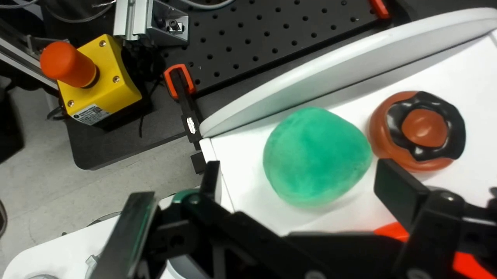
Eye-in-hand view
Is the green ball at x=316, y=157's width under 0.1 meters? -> Yes.
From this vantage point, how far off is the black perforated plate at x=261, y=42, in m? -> Roughly 0.351 meters from the viewpoint.
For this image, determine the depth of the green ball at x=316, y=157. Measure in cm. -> Estimated at 16.1 centimeters.
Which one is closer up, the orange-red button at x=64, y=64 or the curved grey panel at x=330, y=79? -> The curved grey panel, it seems.
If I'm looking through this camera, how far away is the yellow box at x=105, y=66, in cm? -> I'd say 31.0 centimeters.
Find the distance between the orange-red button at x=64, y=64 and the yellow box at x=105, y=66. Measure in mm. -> Roughly 48 millimeters.
